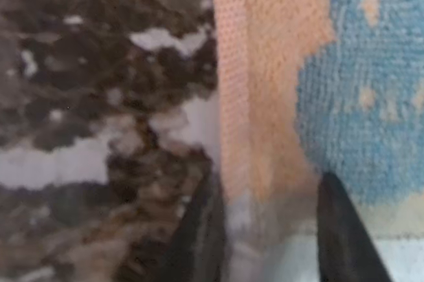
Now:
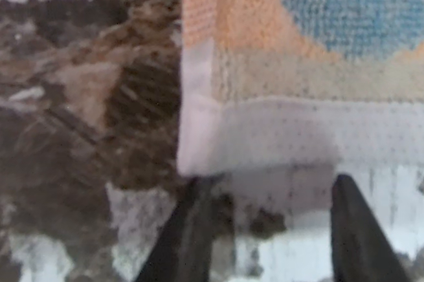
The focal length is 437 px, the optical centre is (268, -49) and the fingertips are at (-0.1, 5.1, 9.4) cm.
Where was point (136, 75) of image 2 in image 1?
[143, 250]
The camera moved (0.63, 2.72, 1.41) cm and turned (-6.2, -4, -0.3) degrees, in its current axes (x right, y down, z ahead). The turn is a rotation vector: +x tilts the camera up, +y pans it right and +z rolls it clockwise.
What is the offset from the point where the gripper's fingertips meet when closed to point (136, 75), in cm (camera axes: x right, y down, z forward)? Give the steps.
Match in image 1: (143, 250)
Lens distortion: small, but non-square pixels can throw off triangulation
Depth ≈ 9.1 cm
Right of the camera ≈ -2.7 cm
Down from the camera ≈ 2.4 cm
Offset = (right, down, depth) - fingertips = (-2.7, 2.4, 9.1) - (-0.1, 5.1, 9.4) = (-2.6, -2.7, -0.3) cm
If I closed now, would that point be between the fingertips? no
